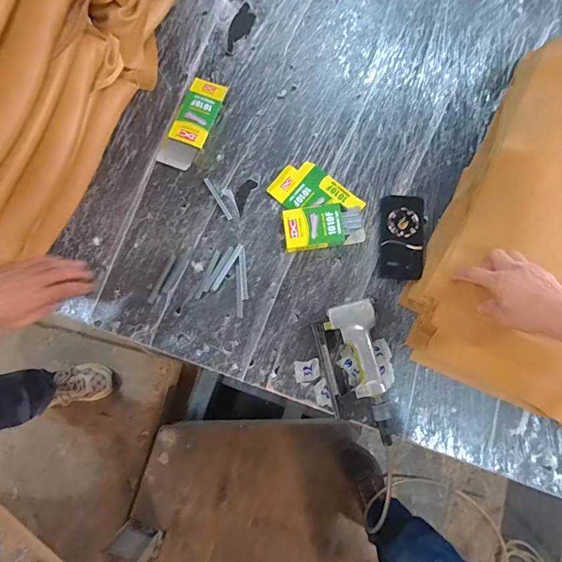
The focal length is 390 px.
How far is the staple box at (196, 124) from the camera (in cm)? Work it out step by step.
Opposite edges: (212, 82), (171, 167)
True size ~ 19.2 cm
Size in pixels = sqrt((212 - 171)**2 + (167 - 82)**2) = 94 px
Distance = focal length * true size / size in pixels = 390 * 19.2 / 94 = 79.7 cm
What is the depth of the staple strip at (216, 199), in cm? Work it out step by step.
Opposite edges: (205, 178), (231, 220)
True size ~ 9.9 cm
Size in pixels = sqrt((231 - 205)**2 + (220 - 178)**2) = 49 px
Distance = focal length * true size / size in pixels = 390 * 9.9 / 49 = 78.8 cm
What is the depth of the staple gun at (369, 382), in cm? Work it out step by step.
Opposite edges: (363, 299), (386, 447)
True size ~ 27.0 cm
Size in pixels = sqrt((386 - 363)**2 + (447 - 299)**2) = 150 px
Distance = focal length * true size / size in pixels = 390 * 27.0 / 150 = 70.2 cm
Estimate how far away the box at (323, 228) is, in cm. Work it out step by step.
Opposite edges: (283, 232), (363, 221)
True size ~ 15.5 cm
Size in pixels = sqrt((363 - 283)**2 + (232 - 221)**2) = 81 px
Distance = focal length * true size / size in pixels = 390 * 15.5 / 81 = 74.6 cm
